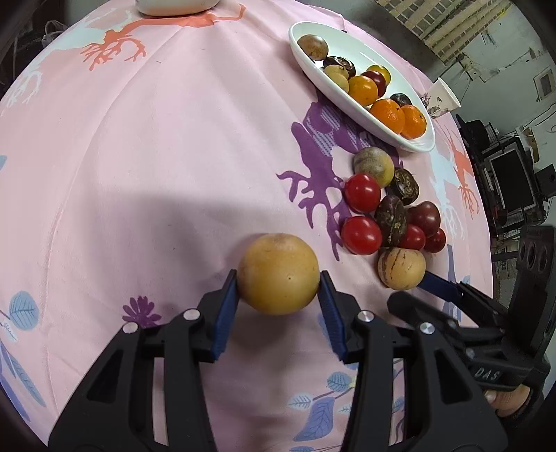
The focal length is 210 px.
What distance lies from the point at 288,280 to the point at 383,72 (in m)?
0.30

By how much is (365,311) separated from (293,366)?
3.01 inches

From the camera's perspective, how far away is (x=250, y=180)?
5.62 inches

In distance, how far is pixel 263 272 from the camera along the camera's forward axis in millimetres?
100

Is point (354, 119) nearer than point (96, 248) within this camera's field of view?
No

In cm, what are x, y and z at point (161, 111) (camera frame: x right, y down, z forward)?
(-8.8, -8.3, 12.8)

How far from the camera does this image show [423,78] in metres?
0.40

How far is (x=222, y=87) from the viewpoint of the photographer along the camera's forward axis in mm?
154

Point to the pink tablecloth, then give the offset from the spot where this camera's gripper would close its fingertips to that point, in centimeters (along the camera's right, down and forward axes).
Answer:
(156, 156), offset (-8.0, -7.8, -1.0)

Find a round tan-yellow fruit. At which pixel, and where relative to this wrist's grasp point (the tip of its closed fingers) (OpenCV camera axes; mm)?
[278,273], offset (1, -10, -31)

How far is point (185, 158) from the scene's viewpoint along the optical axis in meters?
0.13

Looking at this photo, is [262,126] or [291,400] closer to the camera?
[291,400]

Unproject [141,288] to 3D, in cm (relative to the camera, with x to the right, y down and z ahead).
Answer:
(-7.7, 3.8, 9.9)

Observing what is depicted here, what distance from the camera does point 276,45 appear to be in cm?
20.3

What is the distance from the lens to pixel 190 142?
0.13 meters

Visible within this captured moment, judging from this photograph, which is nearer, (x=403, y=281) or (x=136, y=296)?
(x=136, y=296)

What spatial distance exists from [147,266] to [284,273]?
78 millimetres

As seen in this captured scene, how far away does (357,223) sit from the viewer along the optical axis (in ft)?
0.47

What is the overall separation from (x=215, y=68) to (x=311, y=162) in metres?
0.13
